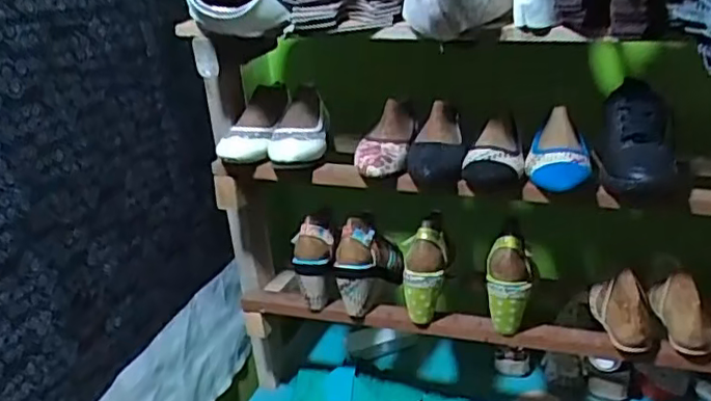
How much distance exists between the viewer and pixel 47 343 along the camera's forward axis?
0.81 metres

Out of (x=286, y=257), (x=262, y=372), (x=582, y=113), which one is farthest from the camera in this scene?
(x=262, y=372)

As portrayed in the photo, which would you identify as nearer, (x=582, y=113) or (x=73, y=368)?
(x=73, y=368)

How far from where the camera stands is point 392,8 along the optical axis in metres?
0.87

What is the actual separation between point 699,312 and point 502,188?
32.0 centimetres

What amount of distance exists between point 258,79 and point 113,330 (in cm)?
55.0

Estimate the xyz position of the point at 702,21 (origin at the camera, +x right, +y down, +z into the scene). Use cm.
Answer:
(40.0, -20.6, 73.4)

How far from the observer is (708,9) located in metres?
0.73

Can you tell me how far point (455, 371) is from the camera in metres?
1.30

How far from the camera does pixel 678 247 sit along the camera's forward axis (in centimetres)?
118.8

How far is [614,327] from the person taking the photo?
938 millimetres

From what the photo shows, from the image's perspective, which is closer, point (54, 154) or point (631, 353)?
point (54, 154)

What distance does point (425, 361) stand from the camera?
4.381 feet

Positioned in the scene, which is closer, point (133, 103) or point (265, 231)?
point (133, 103)

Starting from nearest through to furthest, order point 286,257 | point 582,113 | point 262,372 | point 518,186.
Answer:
1. point 518,186
2. point 582,113
3. point 286,257
4. point 262,372

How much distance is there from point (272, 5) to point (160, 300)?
1.664ft

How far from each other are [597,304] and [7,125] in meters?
0.87

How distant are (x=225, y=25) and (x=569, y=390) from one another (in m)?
0.92

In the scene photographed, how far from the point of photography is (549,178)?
87.6 centimetres

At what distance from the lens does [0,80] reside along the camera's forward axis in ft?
2.35

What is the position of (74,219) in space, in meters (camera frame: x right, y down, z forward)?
(-0.361, 0.025, 0.835)

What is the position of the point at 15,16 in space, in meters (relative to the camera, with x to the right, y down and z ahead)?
(-0.381, -0.206, 0.727)

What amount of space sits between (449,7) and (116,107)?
482 millimetres
